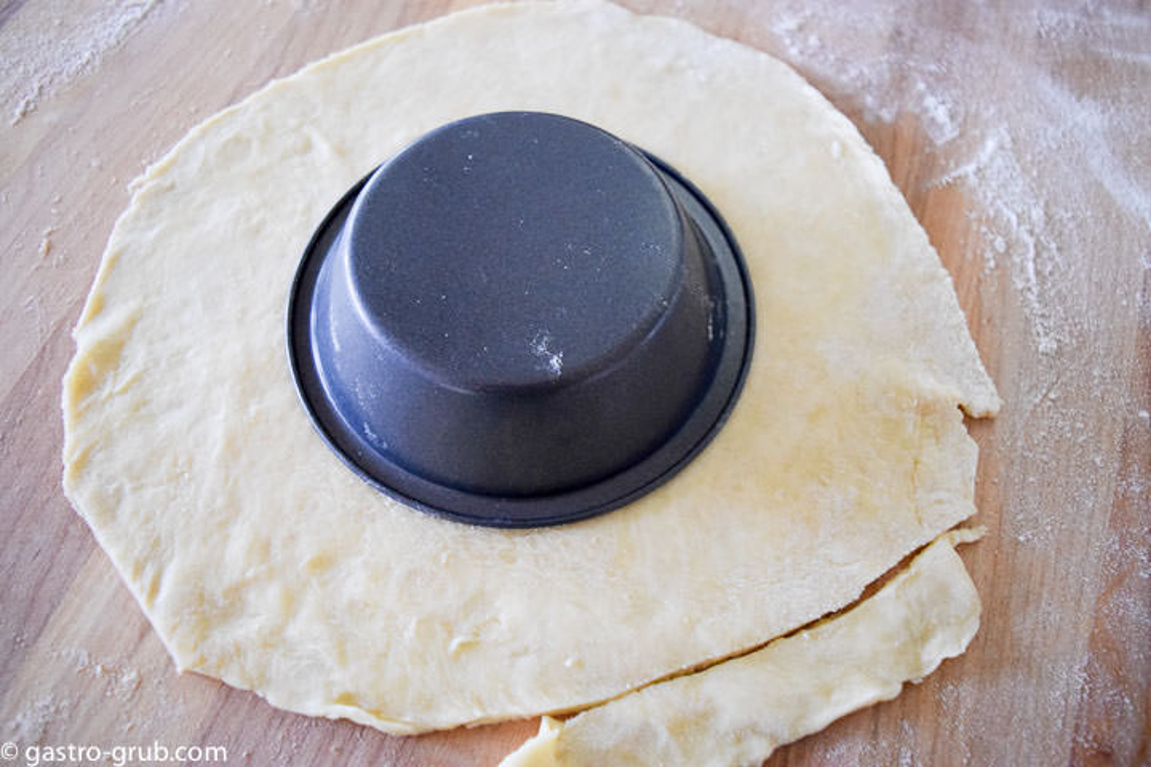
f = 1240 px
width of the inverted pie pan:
13 centimetres
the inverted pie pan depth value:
33 centimetres
